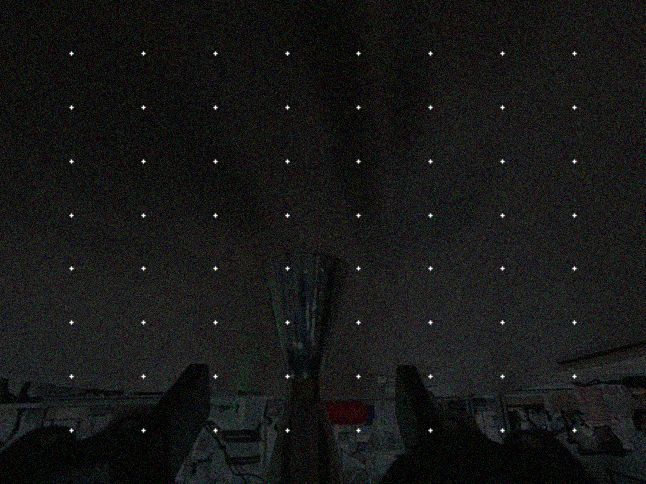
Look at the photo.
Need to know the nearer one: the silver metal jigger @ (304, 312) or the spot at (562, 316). The nearer one is the silver metal jigger @ (304, 312).
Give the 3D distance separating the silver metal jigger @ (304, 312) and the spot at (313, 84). They're about 106 mm apart.
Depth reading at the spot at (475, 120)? Somewhere near 87 mm.
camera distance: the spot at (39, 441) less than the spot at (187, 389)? yes
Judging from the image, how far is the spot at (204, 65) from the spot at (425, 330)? roughly 283 mm
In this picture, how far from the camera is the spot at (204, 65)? Looks like 72 mm.
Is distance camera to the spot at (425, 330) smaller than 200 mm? no
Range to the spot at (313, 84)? Roughly 77 mm.
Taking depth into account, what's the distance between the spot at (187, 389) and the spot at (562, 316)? Approximately 265 mm.
